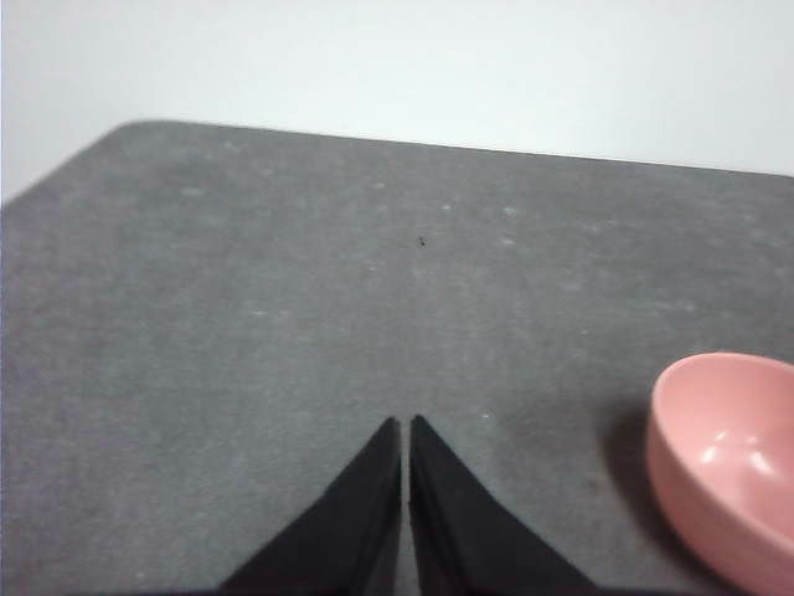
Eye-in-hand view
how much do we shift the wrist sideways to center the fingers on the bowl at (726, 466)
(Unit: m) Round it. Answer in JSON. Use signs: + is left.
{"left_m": -0.16}

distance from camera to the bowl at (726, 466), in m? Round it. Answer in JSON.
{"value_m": 0.29}

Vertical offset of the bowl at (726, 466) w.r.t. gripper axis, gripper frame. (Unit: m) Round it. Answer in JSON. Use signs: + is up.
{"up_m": -0.11}

